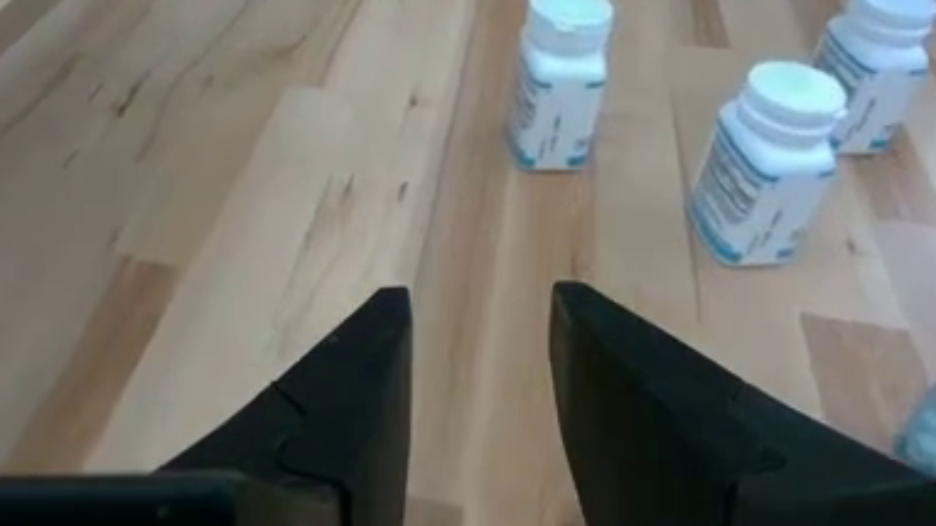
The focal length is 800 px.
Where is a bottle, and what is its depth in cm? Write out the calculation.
Position in the image: (563, 74)
Opposite edges: (518, 73), (606, 83)
Size in pixels = √((606 − 518)² + (83 − 73)²) = 89 px
Physical size ≈ 4.2 cm
Depth = focal length × physical size / size in pixels = 800 × 4.2 / 89 = 37.8 cm
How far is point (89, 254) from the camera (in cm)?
35.3
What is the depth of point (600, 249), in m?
0.370
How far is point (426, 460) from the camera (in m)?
0.283
